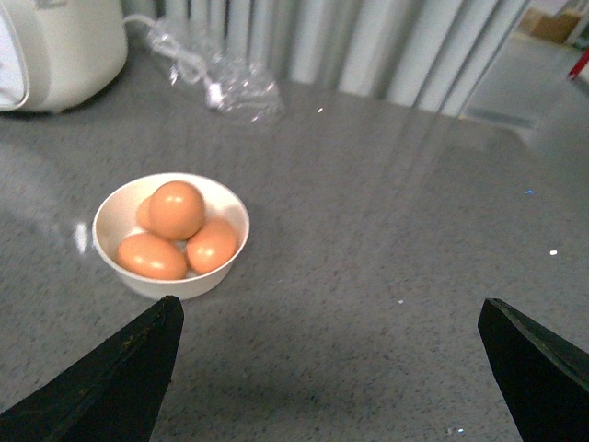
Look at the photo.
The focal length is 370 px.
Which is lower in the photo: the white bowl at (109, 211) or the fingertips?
the fingertips

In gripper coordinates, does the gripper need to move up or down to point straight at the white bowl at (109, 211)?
down

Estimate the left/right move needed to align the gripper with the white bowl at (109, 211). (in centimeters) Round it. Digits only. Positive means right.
-16

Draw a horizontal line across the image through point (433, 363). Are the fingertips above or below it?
above

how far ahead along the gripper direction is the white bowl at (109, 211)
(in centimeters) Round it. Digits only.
18

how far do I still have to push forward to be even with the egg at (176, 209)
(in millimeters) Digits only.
166

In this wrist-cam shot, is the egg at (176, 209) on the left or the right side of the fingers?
left

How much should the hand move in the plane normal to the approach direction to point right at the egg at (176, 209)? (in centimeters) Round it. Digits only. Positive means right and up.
(-10, -6)

